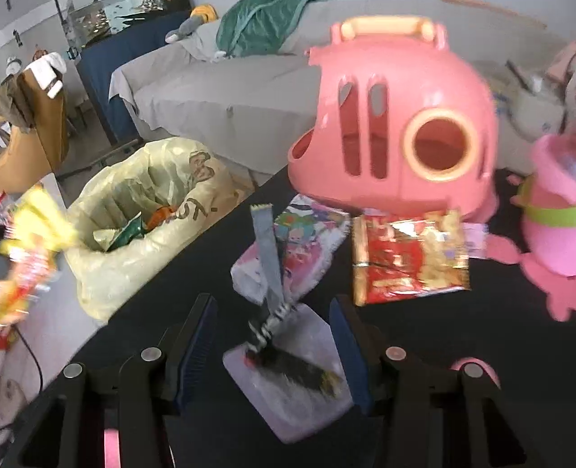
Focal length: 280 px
What's the range from the camera to the spot at pixel (267, 172) (mm)? No need to be exact. 918
What is the distance between the camera and the pink-printed wrapper at (297, 247) (mm)? No need to be exact. Answer "absent" if you can't see it. 231
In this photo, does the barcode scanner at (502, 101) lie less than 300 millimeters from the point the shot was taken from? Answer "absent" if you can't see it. absent
Is a pink carrier visible? yes
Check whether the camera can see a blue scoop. no
Tell me how far it is between the spot at pixel (152, 383) and the spot at pixel (298, 400). (Unit: mm) No need to be exact. 116
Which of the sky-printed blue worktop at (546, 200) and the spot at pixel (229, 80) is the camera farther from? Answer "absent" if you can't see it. absent
How far is the spot at pixel (286, 124) away from the red packet at (409, 260) (mm)? No need to be exact. Answer "absent" if you can't see it. 609
